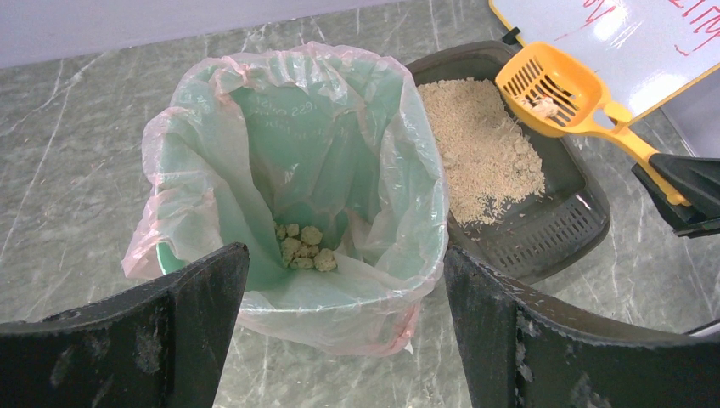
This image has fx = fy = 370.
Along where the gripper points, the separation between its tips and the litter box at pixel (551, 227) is 21 cm.
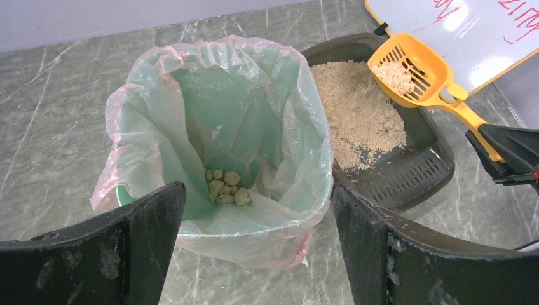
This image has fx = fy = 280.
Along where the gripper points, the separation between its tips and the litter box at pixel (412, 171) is 21 cm.
